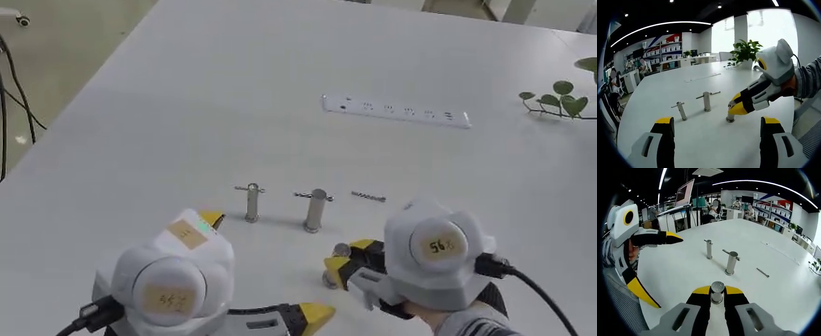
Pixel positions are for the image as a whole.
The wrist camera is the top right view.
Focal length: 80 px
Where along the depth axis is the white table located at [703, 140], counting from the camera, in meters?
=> I'd estimate 0.146 meters.
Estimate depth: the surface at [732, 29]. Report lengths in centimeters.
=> It's roughly 273.6 centimeters from the lens.
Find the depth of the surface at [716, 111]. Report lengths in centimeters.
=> Around 24.3 centimeters.
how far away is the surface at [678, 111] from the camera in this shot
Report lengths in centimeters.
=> Looks like 24.4 centimeters.
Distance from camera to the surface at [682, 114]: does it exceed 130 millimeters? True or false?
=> True
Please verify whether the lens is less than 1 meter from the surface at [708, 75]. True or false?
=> True
